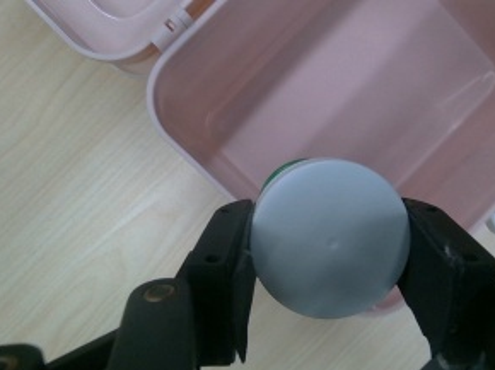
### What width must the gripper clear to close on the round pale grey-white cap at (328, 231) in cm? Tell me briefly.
Somewhere near 4.0 cm.

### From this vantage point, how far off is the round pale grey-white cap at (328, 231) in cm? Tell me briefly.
Close to 9.1 cm.

